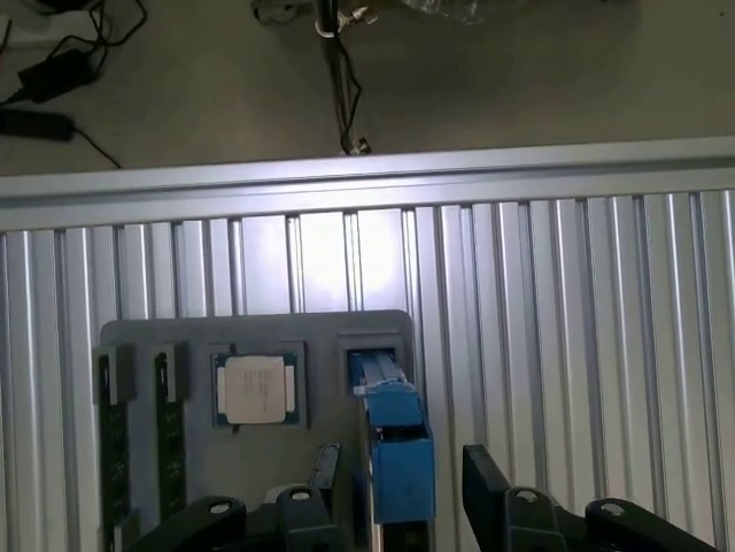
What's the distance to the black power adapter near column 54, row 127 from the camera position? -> 115.3 centimeters
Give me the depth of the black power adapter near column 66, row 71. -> 114.1 centimeters
